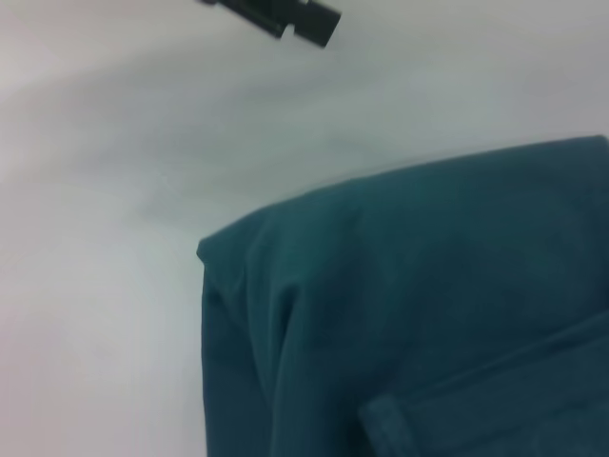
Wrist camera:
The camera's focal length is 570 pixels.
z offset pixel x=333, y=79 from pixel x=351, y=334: 16.0 centimeters
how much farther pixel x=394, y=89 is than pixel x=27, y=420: 9.4 centimeters
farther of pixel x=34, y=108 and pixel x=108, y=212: Pixel x=34, y=108
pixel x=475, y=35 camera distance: 39.9 centimeters
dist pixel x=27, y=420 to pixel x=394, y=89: 28.4 centimeters
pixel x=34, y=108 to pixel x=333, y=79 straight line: 20.9 centimeters
